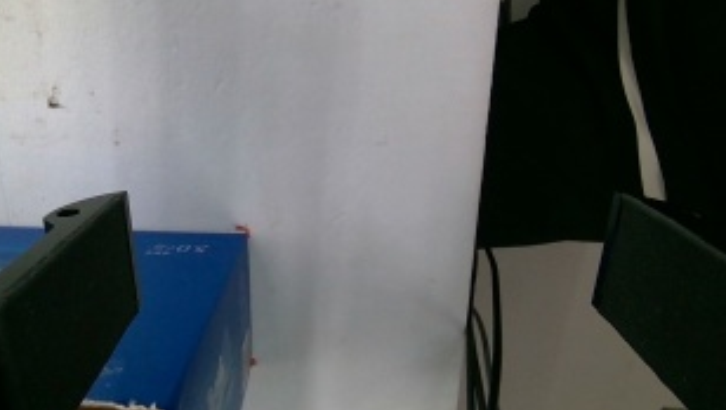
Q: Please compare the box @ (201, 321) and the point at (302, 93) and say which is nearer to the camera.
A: The box @ (201, 321).
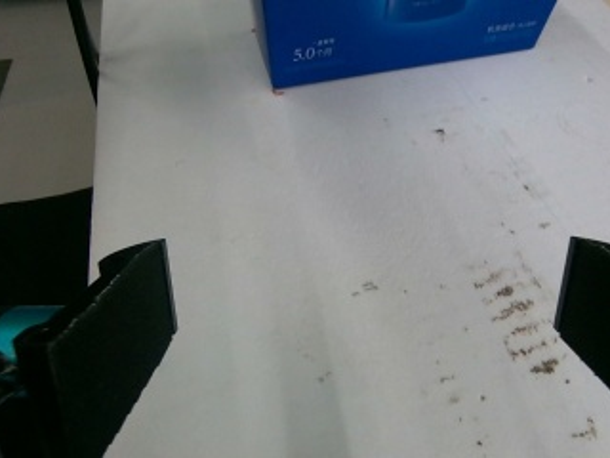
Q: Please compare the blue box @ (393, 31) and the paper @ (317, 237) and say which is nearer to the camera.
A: The paper.
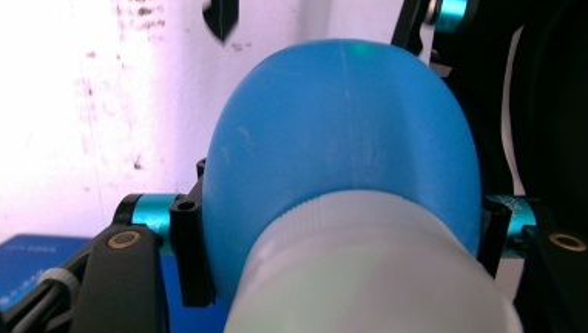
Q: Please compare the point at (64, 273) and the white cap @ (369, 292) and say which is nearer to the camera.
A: The white cap @ (369, 292).
